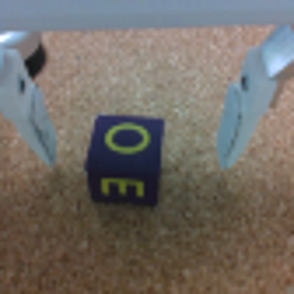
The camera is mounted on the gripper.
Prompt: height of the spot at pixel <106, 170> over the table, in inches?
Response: about 1.2 inches

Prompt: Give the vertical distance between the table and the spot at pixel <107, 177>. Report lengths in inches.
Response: about 1.0 inches

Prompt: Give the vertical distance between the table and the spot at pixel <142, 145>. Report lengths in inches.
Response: about 1.4 inches

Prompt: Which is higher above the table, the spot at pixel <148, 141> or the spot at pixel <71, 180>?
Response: the spot at pixel <148, 141>

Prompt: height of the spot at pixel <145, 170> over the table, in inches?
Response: about 1.3 inches

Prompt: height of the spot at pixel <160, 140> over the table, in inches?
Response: about 1.4 inches

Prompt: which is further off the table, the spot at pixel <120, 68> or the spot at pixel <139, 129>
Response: the spot at pixel <139, 129>

